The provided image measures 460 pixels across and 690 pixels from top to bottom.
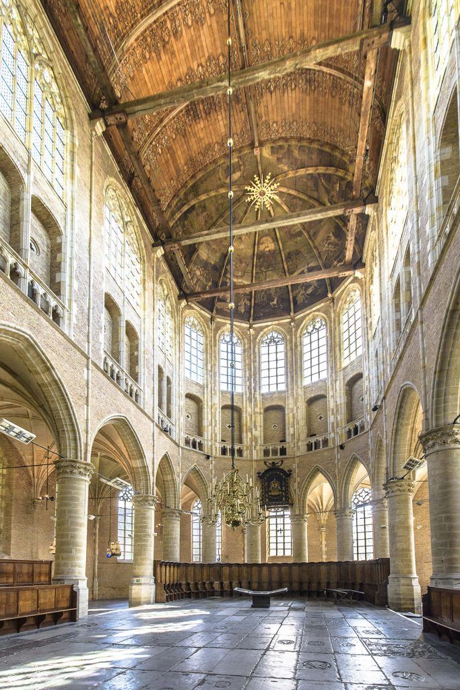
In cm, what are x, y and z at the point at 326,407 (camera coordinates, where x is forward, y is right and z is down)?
(3459, 562, 361)

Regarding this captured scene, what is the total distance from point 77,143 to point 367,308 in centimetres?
1599

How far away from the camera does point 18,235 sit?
15.8 meters

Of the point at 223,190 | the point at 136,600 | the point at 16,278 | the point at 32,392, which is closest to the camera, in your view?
the point at 16,278

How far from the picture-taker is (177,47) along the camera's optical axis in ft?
75.8

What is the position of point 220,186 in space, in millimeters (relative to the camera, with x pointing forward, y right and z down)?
(31406, -496, -8309)

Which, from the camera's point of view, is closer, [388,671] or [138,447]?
[388,671]

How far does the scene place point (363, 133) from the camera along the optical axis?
2216cm

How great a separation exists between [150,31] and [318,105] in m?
8.49

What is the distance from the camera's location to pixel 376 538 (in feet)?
87.2

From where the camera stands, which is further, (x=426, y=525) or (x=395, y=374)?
(x=426, y=525)

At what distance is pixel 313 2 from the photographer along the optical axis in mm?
22500

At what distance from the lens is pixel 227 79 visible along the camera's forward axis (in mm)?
20375

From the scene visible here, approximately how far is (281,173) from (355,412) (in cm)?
1344

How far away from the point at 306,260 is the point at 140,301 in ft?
43.7

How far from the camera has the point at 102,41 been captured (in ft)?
66.7

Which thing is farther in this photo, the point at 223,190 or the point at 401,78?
the point at 223,190

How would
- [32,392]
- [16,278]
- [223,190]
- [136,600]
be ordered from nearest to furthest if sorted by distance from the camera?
[16,278] < [32,392] < [136,600] < [223,190]

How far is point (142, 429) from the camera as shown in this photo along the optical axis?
24.9 m

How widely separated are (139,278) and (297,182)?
446 inches

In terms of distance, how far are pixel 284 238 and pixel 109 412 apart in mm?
19318

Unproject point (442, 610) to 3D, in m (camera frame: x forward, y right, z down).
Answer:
(12.31, 4.38, 5.47)

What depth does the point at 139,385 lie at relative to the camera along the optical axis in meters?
25.0
